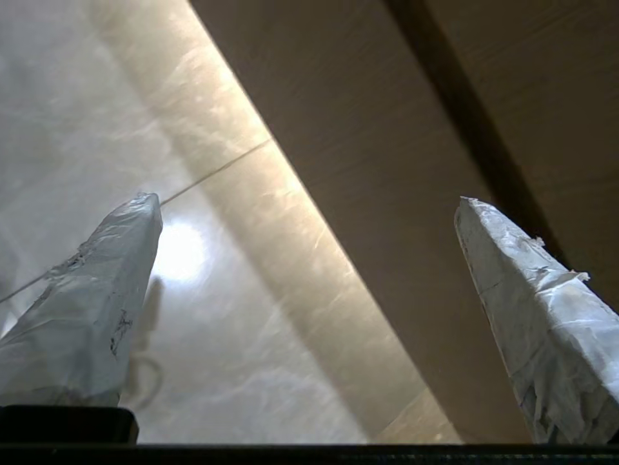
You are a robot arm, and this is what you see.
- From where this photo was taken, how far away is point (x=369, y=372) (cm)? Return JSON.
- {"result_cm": 80.3}
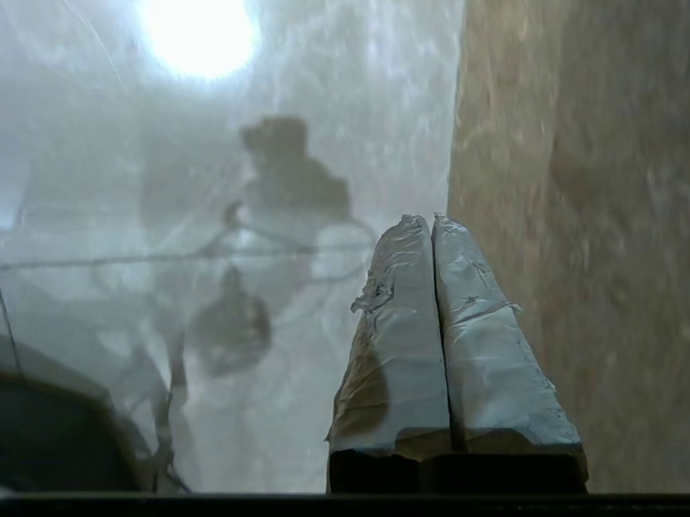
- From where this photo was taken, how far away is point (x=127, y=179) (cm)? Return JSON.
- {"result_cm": 57.7}
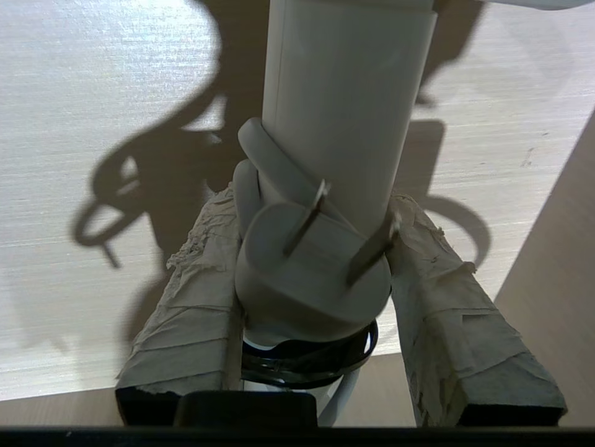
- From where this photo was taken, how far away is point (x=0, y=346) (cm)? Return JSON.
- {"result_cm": 18.7}
